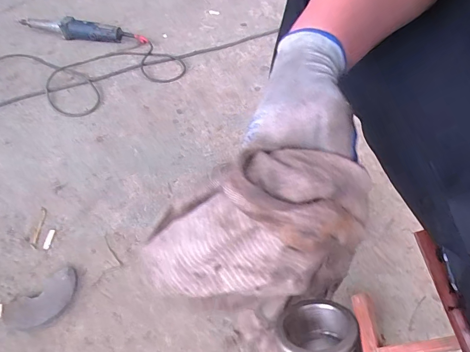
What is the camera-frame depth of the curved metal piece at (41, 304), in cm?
63.8
